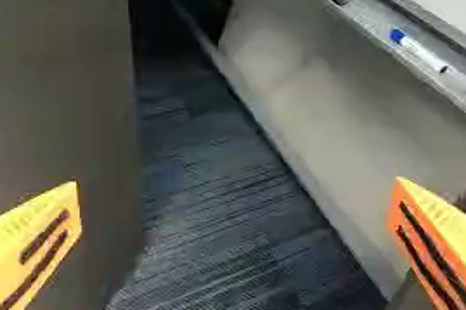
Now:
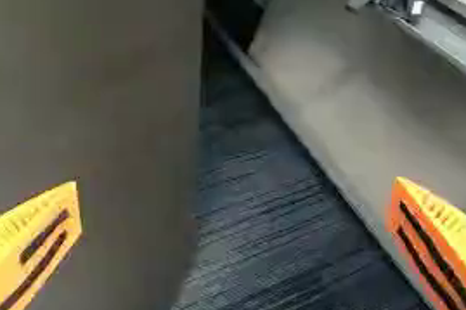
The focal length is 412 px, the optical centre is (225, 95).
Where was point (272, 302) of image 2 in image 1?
[225, 275]
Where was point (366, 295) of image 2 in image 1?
[314, 269]
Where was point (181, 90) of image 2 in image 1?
[110, 61]
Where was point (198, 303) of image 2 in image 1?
[153, 277]
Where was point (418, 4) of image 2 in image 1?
out of view
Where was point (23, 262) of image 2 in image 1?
on the gripper
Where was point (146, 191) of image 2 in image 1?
[79, 156]
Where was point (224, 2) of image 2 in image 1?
out of view
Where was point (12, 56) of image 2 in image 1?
out of view
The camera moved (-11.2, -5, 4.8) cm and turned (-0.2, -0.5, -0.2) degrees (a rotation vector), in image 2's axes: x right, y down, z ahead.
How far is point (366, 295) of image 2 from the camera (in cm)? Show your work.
Same point in image 1: (314, 269)
Lens distortion: small
Without the rotation = (314, 269) rotated by (0.2, 0.5, 0.2) degrees = (317, 268)
Disparity in x = 317 - 366 = -49 px
Pixels from centre = 317 - 225 = 92 px
Depth = (focal length * move right - pixels from centre * move ahead) / disparity = (412 * (-11.2) - 92 * 4.8) / (-49) = (-4614.4 - 441.6) / (-49) = -5056 / (-49) = 103.2 cm
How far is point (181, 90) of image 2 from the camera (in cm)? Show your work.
Same point in image 1: (110, 61)
Lens distortion: small
Without the rotation = (110, 61) rotated by (0.2, 0.5, 0.2) degrees = (114, 59)
Disparity in x = 114 - 181 = -67 px
Pixels from centre = 114 - 225 = -111 px
Depth = (focal length * move right - pixels from centre * move ahead) / disparity = (412 * (-11.2) - (-111) * 4.8) / (-67) = (-4614.4 - (-532.8)) / (-67) = -4081.6 / (-67) = 60.9 cm
